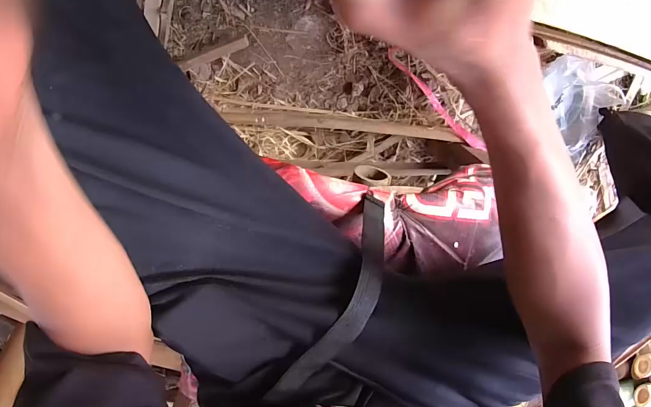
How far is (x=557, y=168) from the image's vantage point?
182mm

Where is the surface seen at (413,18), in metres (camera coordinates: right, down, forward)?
(0.032, -0.065, 0.120)

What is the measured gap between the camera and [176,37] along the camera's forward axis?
50.9cm

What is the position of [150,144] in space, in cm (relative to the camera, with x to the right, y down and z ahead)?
(-11.8, -3.9, 23.4)

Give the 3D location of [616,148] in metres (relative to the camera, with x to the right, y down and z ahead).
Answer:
(0.491, -0.078, 0.492)

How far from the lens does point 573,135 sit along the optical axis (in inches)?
24.12

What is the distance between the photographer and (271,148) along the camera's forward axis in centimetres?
59.0

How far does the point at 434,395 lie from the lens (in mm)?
336

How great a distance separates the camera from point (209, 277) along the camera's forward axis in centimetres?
27.0

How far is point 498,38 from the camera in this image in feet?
0.41

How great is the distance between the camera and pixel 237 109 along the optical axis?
564 mm

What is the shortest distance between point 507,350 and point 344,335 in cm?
16.6

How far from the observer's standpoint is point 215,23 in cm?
51.5
